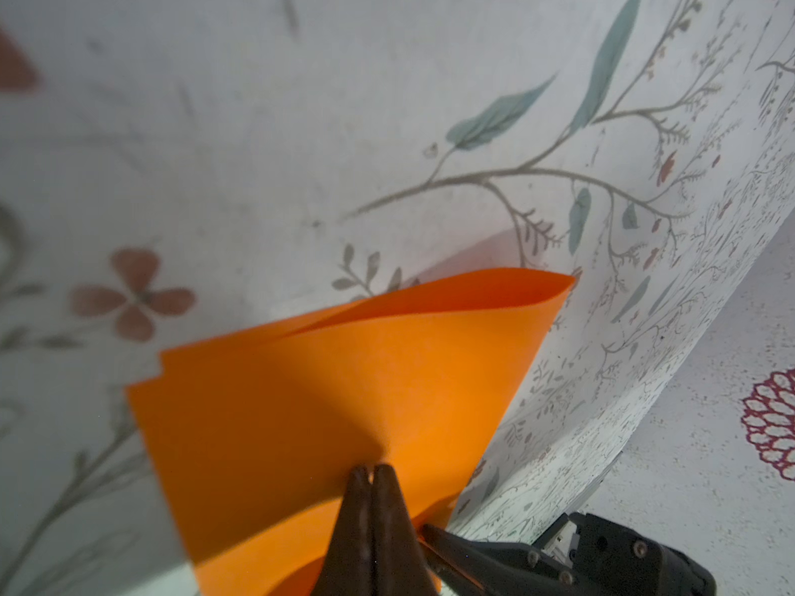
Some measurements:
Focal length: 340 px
range to the orange paper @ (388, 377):
7.9 centimetres
planar TCP move to the orange paper:
0.4 centimetres right / 3.6 centimetres up
